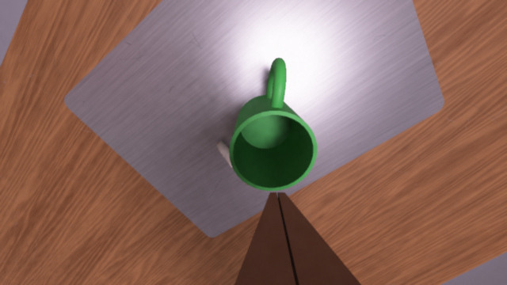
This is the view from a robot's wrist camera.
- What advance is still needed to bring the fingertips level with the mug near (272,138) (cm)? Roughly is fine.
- 14 centimeters
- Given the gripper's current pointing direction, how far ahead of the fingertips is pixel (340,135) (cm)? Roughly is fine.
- 14 centimeters
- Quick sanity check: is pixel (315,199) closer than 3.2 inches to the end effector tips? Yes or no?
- No
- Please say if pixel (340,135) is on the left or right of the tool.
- Right
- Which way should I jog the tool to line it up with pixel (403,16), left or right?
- Right
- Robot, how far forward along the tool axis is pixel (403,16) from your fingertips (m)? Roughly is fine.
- 0.15 meters
